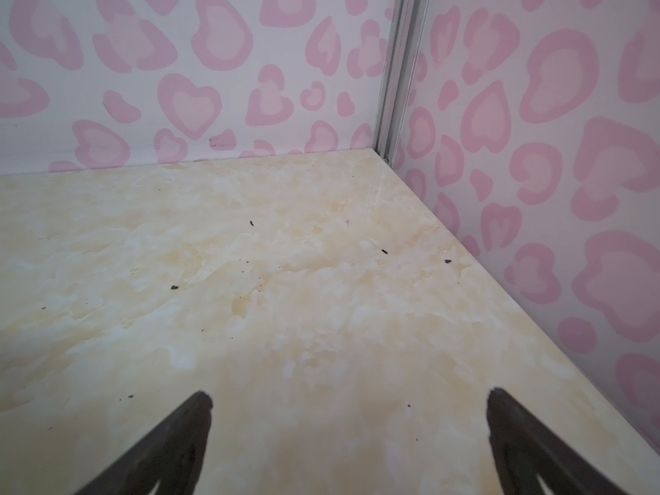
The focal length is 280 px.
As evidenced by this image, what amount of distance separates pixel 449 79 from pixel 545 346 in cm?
31.8

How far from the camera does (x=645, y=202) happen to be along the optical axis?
202 millimetres

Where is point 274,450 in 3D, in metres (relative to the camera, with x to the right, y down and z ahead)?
(-0.032, 0.111, 0.164)

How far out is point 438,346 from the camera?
21.7cm

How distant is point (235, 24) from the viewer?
34.3cm

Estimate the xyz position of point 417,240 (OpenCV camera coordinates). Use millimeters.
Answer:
(100, -8, 307)

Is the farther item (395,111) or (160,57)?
(395,111)

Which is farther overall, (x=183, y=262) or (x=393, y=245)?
(x=393, y=245)

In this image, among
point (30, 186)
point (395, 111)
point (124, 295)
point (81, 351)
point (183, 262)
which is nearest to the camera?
point (81, 351)

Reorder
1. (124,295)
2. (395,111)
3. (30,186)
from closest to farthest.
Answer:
(124,295), (30,186), (395,111)

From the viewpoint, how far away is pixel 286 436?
17.0 centimetres

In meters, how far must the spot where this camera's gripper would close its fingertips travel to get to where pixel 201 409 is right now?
0.046

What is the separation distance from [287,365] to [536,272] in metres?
0.280

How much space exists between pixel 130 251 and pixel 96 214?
74mm

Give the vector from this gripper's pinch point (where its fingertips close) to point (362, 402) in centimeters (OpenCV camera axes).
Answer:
(1.8, 4.7, 9.0)

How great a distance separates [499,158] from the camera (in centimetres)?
31.1

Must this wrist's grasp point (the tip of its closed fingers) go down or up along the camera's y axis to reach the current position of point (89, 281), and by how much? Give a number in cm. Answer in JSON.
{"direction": "up", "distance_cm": 2.5}

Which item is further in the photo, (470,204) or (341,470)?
(470,204)

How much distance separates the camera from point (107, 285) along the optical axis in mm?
239

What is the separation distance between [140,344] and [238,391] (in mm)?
80

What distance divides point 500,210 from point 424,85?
0.682 feet

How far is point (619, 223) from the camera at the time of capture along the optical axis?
21.9 cm

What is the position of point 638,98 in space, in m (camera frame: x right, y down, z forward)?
(0.236, -0.106, 0.196)

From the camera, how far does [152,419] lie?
0.173 meters

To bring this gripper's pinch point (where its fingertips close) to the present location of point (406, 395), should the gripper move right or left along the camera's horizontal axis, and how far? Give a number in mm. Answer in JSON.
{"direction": "right", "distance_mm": 49}

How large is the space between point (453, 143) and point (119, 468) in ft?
1.365

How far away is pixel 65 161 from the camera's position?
37.7 cm
